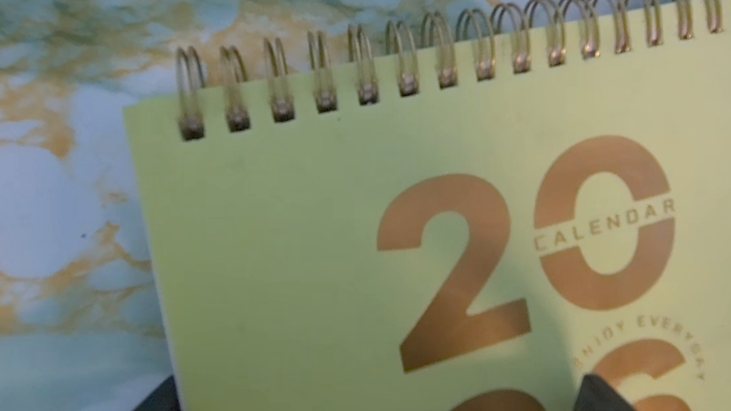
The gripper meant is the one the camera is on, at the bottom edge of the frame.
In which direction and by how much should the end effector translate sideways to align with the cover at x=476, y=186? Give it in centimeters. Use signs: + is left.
-2.2

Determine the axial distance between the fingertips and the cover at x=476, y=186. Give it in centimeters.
2.2

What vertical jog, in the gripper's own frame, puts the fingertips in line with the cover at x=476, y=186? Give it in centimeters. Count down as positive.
-3.6

